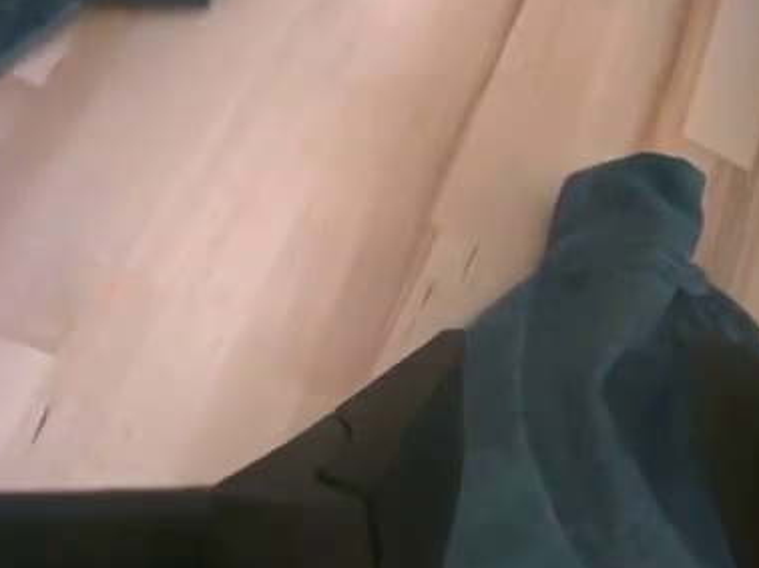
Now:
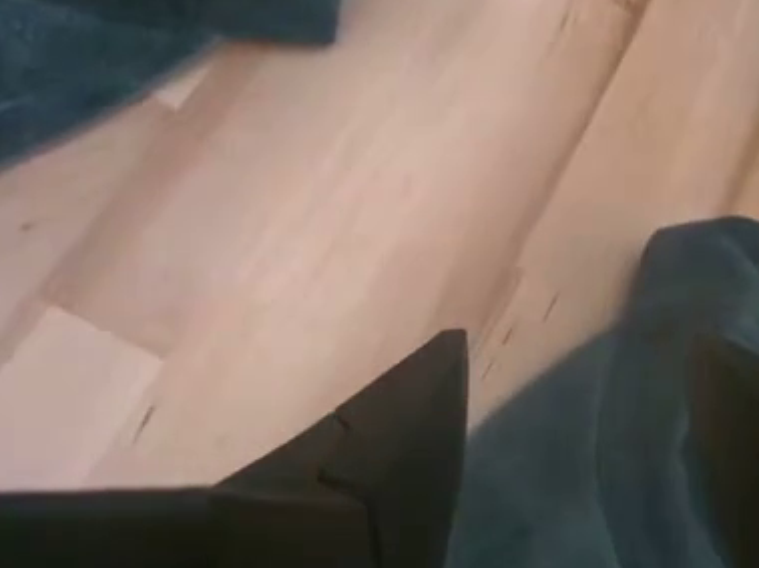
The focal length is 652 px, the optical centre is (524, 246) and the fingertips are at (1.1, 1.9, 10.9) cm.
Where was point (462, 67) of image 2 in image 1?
[355, 20]
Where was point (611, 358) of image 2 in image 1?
[531, 306]
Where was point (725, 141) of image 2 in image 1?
[635, 79]
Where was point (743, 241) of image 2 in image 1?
[655, 178]
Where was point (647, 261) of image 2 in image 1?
[562, 207]
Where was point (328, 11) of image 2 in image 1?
out of view
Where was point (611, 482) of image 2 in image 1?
[539, 430]
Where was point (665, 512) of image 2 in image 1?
[593, 454]
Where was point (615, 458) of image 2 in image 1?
[541, 406]
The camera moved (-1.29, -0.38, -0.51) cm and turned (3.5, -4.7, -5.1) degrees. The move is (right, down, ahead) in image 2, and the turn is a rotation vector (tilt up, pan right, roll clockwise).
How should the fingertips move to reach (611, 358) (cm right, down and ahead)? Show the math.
In image 1: (531, 306)
Lens distortion: small
With the camera's turn undone = (531, 306) rotated by (-3.5, 4.7, 5.1) degrees = (578, 350)
Parallax in x = 578 - 611 = -33 px
Pixels from centre = 578 - 524 = 54 px
Depth = (focal length * move right - pixels from centre * move ahead) / parallax = (652 * (-1.29) - 54 * (-0.51)) / (-33) = (-841.08 - (-27.54)) / (-33) = -813.54 / (-33) = 24.7 cm
Right of the camera = (x - centre x) * depth / focal length = (611 - 524) * 24.7 / 652 = 3.3 cm
Down from the camera = (y - centre y) * depth / focal length = (358 - 246) * 24.7 / 652 = 4.2 cm
Offset = (right, down, depth) - fingertips = (3.3, 4.2, 24.7) - (1.1, 1.9, 10.9) = (2.2, 2.3, 13.8) cm
If I closed now, would that point be between the fingertips? no
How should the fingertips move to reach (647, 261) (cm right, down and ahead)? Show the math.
In image 1: (562, 207)
Lens distortion: small
With the camera's turn undone = (562, 207) rotated by (-3.5, 4.7, 5.1) degrees = (617, 253)
Parallax in x = 617 - 647 = -30 px
Pixels from centre = 617 - 524 = 93 px
Depth = (focal length * move right - pixels from centre * move ahead) / parallax = (652 * (-1.29) - 93 * (-0.51)) / (-30) = (-841.08 - (-47.43)) / (-30) = -793.65 / (-30) = 26.5 cm
Right of the camera = (x - centre x) * depth / focal length = (647 - 524) * 26.5 / 652 = 5.0 cm
Down from the camera = (y - centre y) * depth / focal length = (261 - 246) * 26.5 / 652 = 0.6 cm
Offset = (right, down, depth) - fingertips = (5.0, 0.6, 26.5) - (1.1, 1.9, 10.9) = (3.9, -1.3, 15.6) cm
If I closed now, would that point be between the fingertips? no
